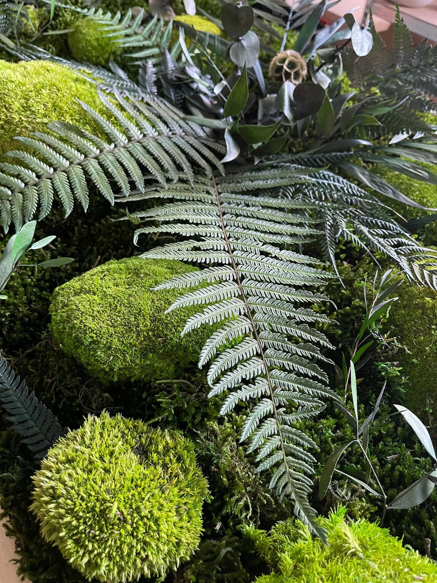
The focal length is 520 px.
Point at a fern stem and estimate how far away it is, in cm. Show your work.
Position in the image: (253, 324)
Endpoints: (211, 177), (290, 483)
Size in pixels = sqrt((290 - 211)^2 + (483 - 177)^2) = 316 px
Real size: about 22.1 cm
Distance = focal length * real size / size in pixels = 520 * 22.1 / 316 = 36.4 cm
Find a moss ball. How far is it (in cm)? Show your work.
Position in the image: (126, 321)
Endpoints: (52, 302), (204, 341)
Size in pixels = sqrt((204 - 52)^2 + (341 - 302)^2) = 157 px
Real size: about 11.5 cm
Distance = focal length * real size / size in pixels = 520 * 11.5 / 157 = 38.1 cm
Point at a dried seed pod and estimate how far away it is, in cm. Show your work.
Position in the image: (288, 67)
Endpoints: (269, 67), (306, 68)
Size in pixels = sqrt((306 - 269)^2 + (68 - 67)^2) = 37 px
Real size: about 3.7 cm
Distance = focal length * real size / size in pixels = 520 * 3.7 / 37 = 52.0 cm
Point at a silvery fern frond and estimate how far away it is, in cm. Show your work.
Position in the image: (252, 309)
Endpoints: (216, 172), (318, 534)
Size in pixels = sqrt((318 - 216)^2 + (534 - 172)^2) = 376 px
Real size: about 27.2 cm
Distance = focal length * real size / size in pixels = 520 * 27.2 / 376 = 37.6 cm
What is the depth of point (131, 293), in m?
0.395
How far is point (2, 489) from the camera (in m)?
0.338
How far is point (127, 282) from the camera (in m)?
0.404
